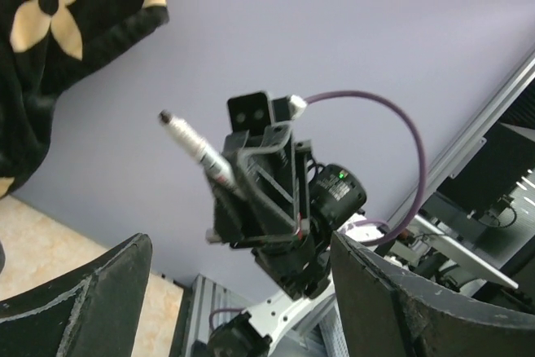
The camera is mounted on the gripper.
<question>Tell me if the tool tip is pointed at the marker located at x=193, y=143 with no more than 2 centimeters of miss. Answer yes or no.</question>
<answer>No</answer>
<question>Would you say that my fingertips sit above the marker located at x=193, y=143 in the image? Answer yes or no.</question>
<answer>No</answer>
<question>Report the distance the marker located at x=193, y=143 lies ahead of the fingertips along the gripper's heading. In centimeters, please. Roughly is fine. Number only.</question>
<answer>3</answer>
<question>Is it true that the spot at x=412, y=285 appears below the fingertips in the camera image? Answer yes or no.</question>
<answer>Yes</answer>
